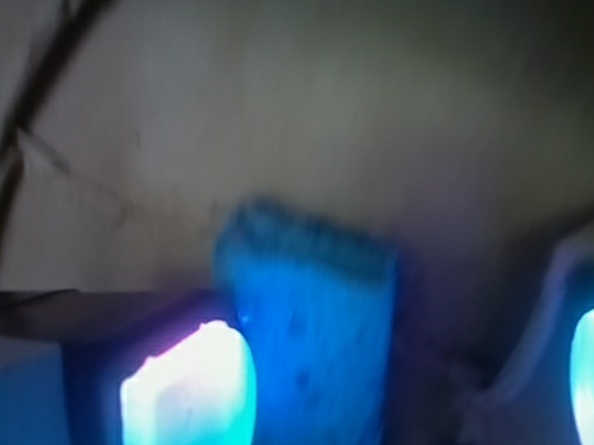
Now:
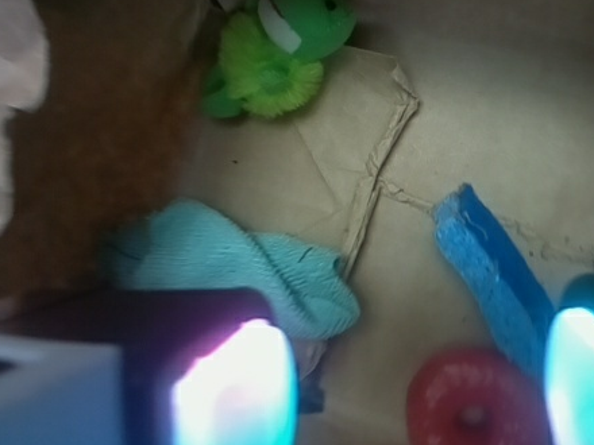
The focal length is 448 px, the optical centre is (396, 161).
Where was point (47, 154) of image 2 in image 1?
out of view
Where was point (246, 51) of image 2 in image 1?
out of view
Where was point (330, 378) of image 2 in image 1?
out of view
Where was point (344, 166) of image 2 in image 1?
out of view
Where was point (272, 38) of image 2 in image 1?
out of view
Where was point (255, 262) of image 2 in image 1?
out of view
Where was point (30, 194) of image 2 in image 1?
out of view
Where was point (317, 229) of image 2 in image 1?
out of view
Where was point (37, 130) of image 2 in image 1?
out of view
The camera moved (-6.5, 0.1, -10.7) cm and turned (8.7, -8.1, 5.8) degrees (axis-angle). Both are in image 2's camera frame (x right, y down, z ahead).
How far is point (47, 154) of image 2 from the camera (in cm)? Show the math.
Same point in image 1: out of view, so can't triangulate
Depth: about 15.9 cm
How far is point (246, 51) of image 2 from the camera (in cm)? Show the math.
Same point in image 1: out of view, so can't triangulate
Depth: about 18.0 cm
